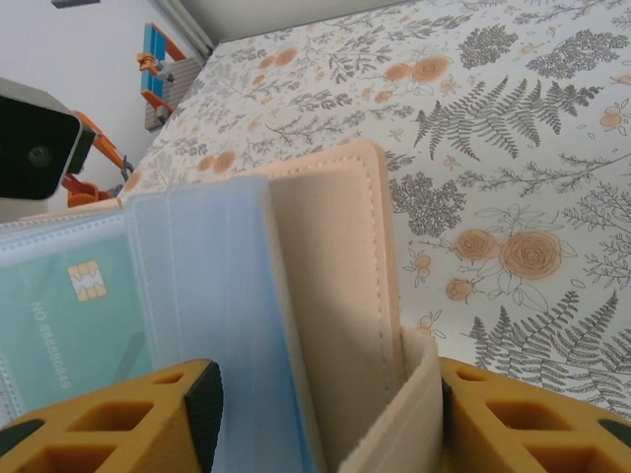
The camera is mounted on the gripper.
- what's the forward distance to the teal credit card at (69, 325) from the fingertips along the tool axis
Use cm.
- 2.3 centimetres.
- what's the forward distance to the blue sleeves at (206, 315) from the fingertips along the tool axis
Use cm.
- 1.6 centimetres.
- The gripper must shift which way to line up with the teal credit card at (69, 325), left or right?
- Left.
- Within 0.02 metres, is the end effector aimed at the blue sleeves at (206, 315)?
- No.
